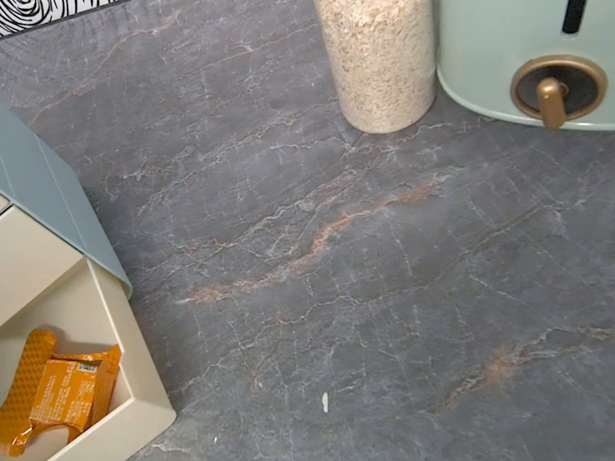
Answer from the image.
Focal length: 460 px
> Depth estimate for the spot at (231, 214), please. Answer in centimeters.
30.9
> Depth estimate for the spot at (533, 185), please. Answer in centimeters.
26.5
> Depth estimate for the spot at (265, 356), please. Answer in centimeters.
25.8
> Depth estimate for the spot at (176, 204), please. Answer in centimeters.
32.6
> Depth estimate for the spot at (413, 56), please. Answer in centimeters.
26.1
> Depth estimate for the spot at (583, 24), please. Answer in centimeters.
20.3
